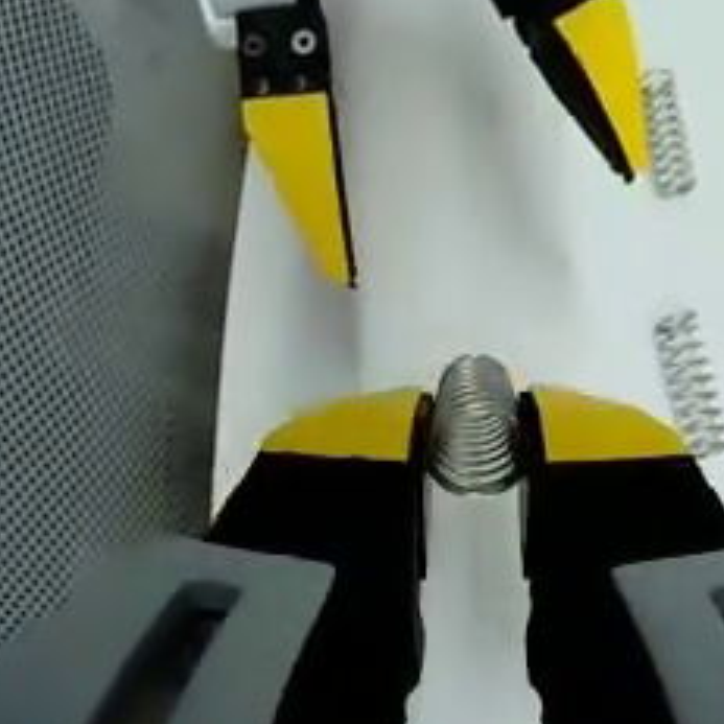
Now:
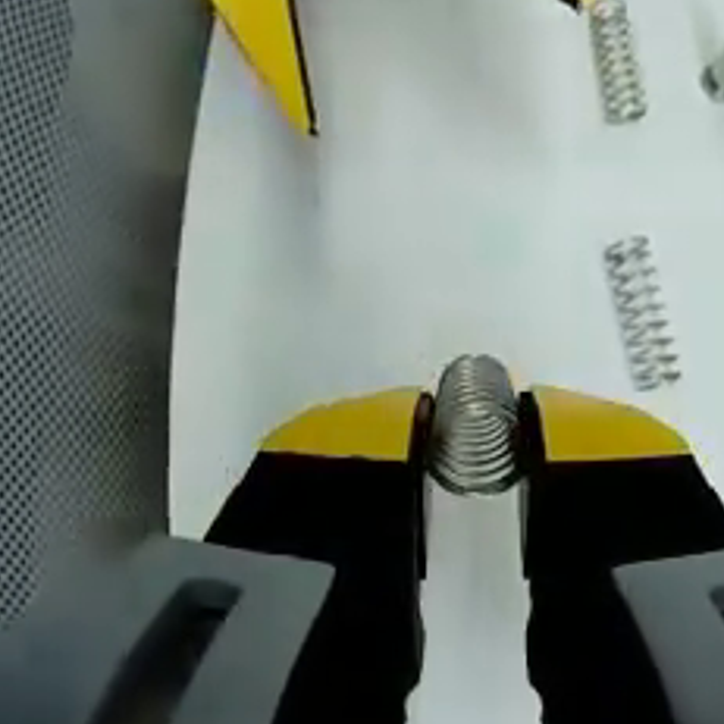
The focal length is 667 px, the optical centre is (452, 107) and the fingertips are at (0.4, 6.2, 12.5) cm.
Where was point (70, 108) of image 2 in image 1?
[112, 167]
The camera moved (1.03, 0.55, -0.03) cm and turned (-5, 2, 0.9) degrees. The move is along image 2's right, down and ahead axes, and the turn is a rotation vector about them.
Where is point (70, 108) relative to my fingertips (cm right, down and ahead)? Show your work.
Match in image 1: (112, 167)
Lens distortion: too large to triangulate
Depth ≈ 22.8 cm
Right of the camera ≈ -14.8 cm
Down from the camera ≈ 0.0 cm
Offset = (right, down, depth) - fingertips = (-14.8, 0.0, 22.8) - (0.4, 6.2, 12.5) = (-15.2, -6.2, 10.3) cm
Between the fingers? no
